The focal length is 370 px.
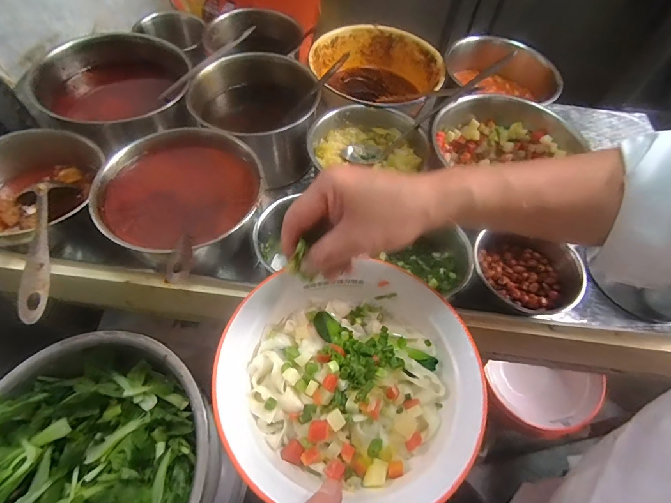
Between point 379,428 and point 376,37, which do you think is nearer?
point 379,428

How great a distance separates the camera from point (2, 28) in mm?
439

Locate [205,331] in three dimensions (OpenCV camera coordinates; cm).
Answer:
(-21.4, 13.2, 61.0)

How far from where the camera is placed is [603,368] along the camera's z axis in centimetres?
43.0

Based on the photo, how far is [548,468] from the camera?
101.1 cm

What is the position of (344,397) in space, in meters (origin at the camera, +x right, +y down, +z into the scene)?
(0.007, 0.117, 0.296)

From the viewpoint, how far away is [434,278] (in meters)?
0.420

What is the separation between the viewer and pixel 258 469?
0.252 meters

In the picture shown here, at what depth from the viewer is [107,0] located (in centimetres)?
61.6

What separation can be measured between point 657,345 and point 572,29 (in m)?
1.341

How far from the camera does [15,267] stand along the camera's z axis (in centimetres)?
38.3

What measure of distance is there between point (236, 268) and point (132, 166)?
163 millimetres

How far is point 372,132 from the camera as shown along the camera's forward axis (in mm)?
526

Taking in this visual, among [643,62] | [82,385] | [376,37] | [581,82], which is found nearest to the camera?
[82,385]

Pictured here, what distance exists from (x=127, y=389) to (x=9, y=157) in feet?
1.058

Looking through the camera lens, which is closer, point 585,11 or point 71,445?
point 71,445

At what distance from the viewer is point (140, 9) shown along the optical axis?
67.6cm

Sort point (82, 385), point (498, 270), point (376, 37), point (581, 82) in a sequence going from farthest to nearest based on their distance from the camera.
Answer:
point (581, 82), point (376, 37), point (82, 385), point (498, 270)

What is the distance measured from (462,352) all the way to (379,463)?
4.40 inches

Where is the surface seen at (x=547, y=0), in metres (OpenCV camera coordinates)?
(0.726, -0.861, 1.270)

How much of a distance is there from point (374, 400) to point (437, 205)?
0.158 m

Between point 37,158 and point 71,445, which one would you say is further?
point 71,445

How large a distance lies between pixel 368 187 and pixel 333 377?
0.157 metres
